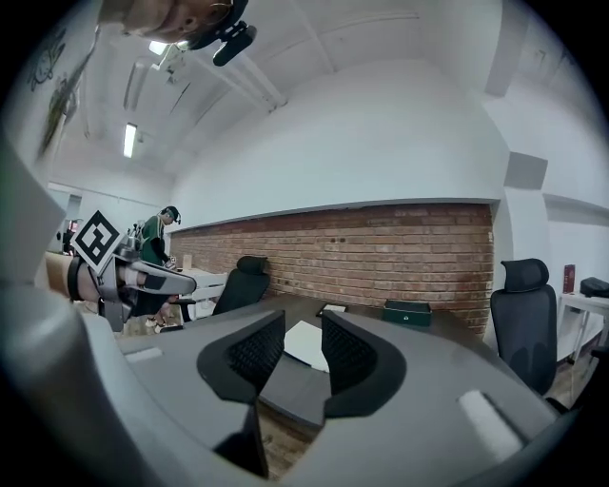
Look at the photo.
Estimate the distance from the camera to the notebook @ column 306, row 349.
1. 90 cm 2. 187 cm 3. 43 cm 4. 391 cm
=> 3.
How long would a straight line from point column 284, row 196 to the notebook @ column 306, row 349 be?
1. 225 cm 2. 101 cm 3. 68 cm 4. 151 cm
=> 2.
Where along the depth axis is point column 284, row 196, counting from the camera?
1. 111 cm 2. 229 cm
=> 1.
